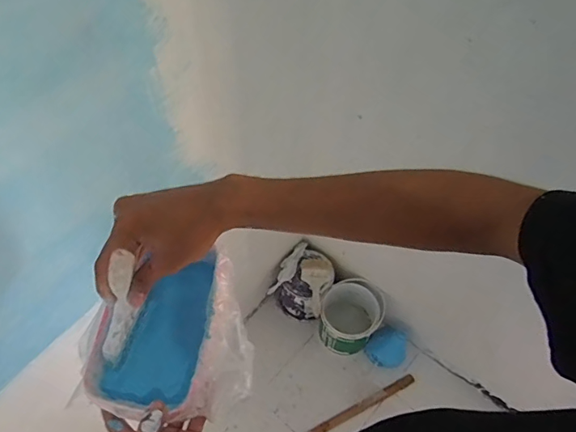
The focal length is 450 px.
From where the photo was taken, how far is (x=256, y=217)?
0.40 metres

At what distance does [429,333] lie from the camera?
4.740 ft

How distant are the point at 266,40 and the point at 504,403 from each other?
1.33 meters

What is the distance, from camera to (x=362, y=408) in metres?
1.38

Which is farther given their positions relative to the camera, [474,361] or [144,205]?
[474,361]

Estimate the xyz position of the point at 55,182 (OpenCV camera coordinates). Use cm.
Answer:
(-30.6, -4.4, 59.4)

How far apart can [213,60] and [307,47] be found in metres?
0.15

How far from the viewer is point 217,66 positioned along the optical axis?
2.293ft

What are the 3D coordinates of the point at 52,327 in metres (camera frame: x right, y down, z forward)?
(-0.399, 0.188, 0.765)

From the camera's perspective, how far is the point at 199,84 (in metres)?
0.72

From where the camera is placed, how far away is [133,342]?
0.49 m

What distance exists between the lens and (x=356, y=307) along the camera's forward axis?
1490 mm

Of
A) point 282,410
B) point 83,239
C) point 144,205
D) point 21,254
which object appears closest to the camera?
point 144,205

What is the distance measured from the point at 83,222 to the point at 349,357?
3.449 feet

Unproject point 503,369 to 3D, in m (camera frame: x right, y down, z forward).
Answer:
(0.663, 0.471, 1.391)

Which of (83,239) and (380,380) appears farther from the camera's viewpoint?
(380,380)

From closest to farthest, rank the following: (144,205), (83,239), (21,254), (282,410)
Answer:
(144,205) → (21,254) → (83,239) → (282,410)

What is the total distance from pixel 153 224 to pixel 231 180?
0.262ft

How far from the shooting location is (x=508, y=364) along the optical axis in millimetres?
1374

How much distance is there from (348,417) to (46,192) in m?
1.14

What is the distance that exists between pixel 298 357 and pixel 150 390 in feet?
3.48

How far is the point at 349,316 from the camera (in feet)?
4.94

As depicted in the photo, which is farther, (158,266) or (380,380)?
(380,380)
